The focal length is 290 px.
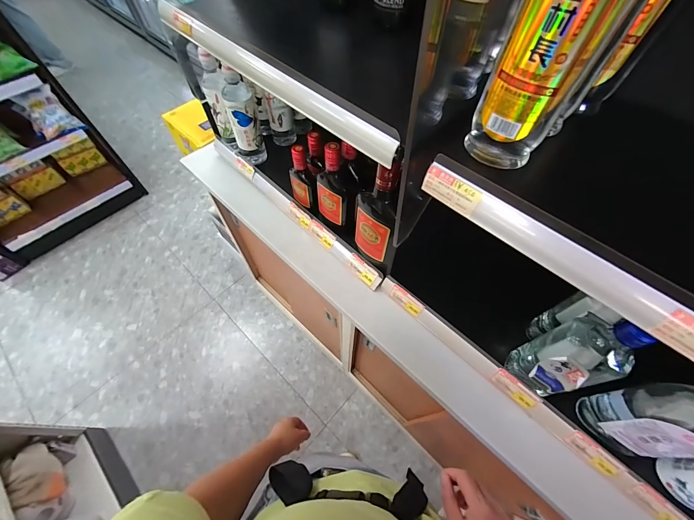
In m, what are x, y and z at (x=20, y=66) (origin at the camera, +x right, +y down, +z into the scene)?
(-1.367, -0.809, 1.228)

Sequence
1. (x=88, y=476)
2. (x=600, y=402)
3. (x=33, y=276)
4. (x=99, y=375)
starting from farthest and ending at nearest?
(x=33, y=276)
(x=99, y=375)
(x=88, y=476)
(x=600, y=402)

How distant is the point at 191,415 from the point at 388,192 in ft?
4.12

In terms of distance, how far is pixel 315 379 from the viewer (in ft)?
4.14

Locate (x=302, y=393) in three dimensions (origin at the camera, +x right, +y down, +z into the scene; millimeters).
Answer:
(-185, 560, 1233)

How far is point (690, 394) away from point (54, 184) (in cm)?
262.3

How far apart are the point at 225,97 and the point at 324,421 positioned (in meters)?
1.16

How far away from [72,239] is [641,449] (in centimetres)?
229.8

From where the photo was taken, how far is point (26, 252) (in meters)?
1.49

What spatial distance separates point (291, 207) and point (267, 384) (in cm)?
89.7

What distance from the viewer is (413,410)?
3.264 feet

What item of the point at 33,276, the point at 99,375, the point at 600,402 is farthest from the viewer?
the point at 33,276

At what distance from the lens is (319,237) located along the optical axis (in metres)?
0.64

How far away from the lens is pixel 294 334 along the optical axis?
4.424 feet

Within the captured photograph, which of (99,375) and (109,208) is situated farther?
(109,208)

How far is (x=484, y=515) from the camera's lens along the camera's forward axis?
0.35 meters

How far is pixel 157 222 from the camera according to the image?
1.70 metres

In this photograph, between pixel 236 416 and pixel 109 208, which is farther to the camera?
pixel 109 208

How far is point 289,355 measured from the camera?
1.29m

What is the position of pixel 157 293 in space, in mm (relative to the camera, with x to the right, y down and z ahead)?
(-937, 166, 1455)

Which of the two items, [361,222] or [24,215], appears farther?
[24,215]

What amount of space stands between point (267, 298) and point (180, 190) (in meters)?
1.00

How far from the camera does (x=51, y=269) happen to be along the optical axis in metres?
1.54
